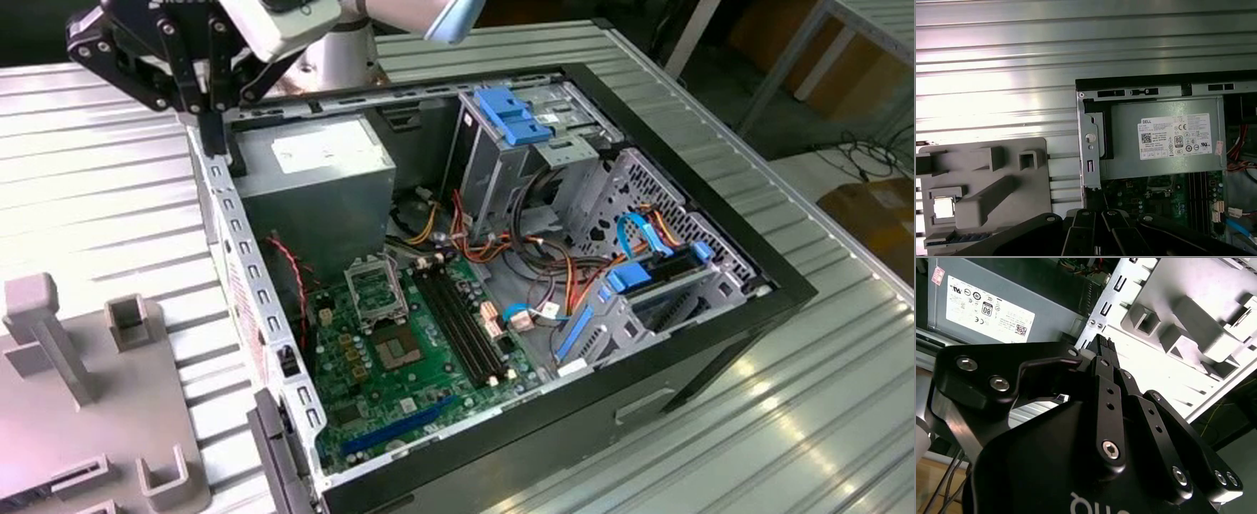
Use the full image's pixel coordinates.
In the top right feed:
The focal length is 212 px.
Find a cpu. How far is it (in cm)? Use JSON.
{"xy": [944, 206], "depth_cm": 34.7}
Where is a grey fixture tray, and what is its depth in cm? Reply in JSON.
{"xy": [986, 177], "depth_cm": 36.2}
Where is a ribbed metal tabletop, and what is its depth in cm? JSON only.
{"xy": [996, 64], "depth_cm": 36.7}
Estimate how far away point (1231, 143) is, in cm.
34.6
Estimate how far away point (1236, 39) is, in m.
0.375
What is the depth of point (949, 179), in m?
0.360
